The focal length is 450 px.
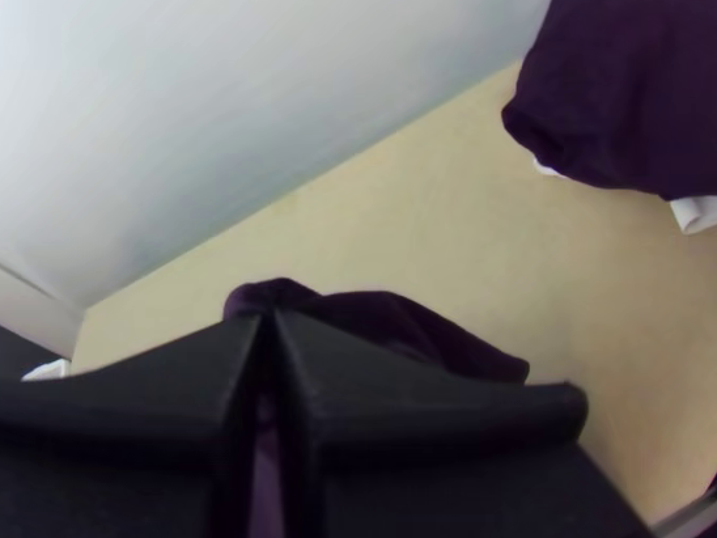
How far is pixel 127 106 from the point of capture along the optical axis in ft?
1.914

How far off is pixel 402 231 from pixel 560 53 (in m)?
0.219

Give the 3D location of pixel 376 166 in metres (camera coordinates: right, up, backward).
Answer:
(0.021, 0.112, -0.492)

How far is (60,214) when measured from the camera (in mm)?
790

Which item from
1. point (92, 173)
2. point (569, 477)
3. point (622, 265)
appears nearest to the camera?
point (569, 477)

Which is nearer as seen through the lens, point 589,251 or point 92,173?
point 589,251

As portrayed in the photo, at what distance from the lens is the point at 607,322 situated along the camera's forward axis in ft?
0.899

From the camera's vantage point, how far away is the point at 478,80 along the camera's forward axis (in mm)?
575

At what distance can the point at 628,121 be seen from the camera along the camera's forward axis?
23.7 cm

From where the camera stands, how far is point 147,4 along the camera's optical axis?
450mm

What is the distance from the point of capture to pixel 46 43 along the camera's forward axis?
0.469 m

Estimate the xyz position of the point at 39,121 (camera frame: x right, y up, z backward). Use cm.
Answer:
(-52.9, 23.7, -58.5)

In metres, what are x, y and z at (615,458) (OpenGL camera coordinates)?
(0.165, -0.123, -0.231)

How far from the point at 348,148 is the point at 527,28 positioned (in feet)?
1.074

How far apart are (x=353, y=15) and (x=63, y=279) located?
3.311ft

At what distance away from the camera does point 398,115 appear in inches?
24.69

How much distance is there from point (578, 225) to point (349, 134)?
421 mm

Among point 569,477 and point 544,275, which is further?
point 544,275

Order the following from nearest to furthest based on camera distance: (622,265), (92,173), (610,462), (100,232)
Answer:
1. (610,462)
2. (622,265)
3. (92,173)
4. (100,232)

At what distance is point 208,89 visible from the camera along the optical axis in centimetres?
57.2

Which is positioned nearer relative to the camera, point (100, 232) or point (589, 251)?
point (589, 251)

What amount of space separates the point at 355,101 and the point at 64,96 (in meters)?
0.456

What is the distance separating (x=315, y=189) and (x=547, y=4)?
0.394 meters
